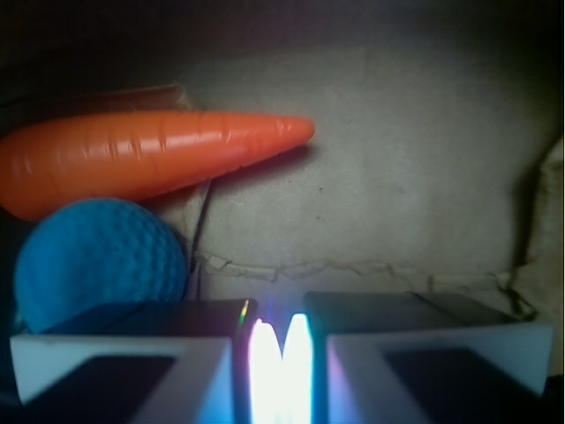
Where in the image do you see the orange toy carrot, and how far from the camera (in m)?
(150,158), 0.074 m
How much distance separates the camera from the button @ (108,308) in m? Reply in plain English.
I don't see the button anywhere in the frame.
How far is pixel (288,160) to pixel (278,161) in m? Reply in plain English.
The Euclidean distance from pixel (288,160) to pixel (278,161) measures 0.003 m.
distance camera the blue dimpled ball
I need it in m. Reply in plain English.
Along the camera's viewing axis, the blue dimpled ball is 0.062 m out.
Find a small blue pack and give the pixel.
I don't see the small blue pack anywhere in the frame.
